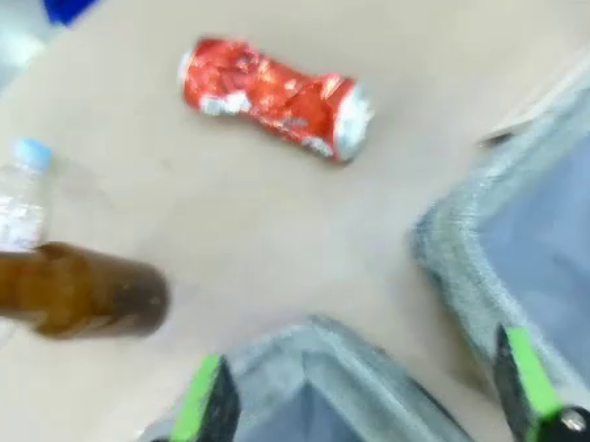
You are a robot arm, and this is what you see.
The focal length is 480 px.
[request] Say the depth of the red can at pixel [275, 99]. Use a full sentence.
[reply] The distance between the lens and the red can at pixel [275, 99] is 30.2 centimeters.
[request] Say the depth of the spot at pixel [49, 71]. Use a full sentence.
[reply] The distance between the lens and the spot at pixel [49, 71] is 38.5 centimeters.
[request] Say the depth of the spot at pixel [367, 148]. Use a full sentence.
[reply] The distance between the lens and the spot at pixel [367, 148] is 32.3 centimeters.
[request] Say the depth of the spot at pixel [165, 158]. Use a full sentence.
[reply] The distance between the lens and the spot at pixel [165, 158] is 34.7 centimeters.
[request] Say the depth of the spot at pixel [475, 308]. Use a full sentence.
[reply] The distance between the lens and the spot at pixel [475, 308] is 21.5 centimeters.
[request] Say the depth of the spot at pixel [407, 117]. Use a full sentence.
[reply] The distance between the lens and the spot at pixel [407, 117] is 32.3 centimeters.
